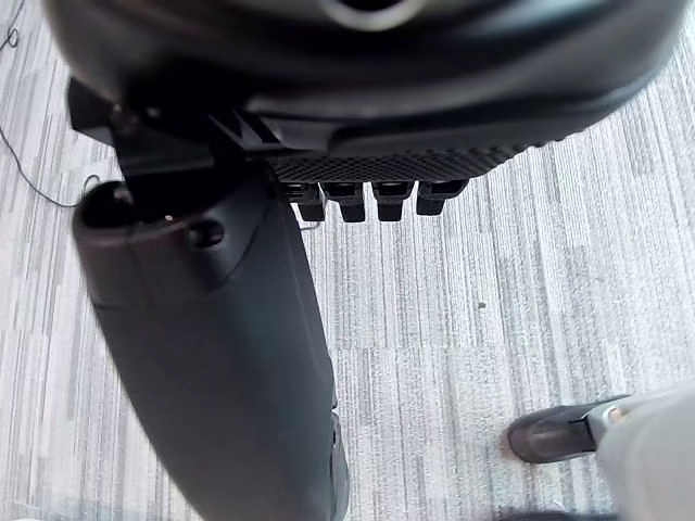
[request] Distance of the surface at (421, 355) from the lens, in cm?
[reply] The surface at (421, 355) sits about 56.4 cm away.
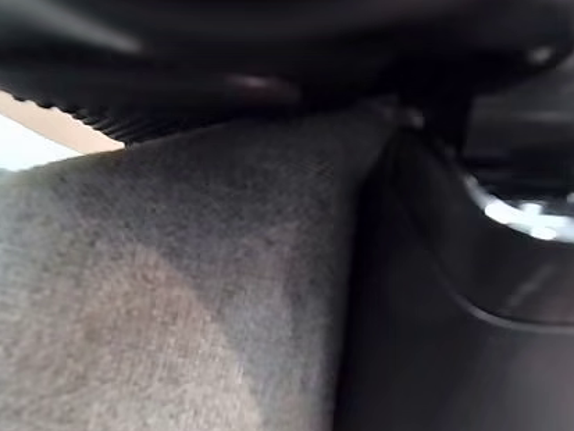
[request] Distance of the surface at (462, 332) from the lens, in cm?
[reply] The surface at (462, 332) sits about 5.5 cm away.
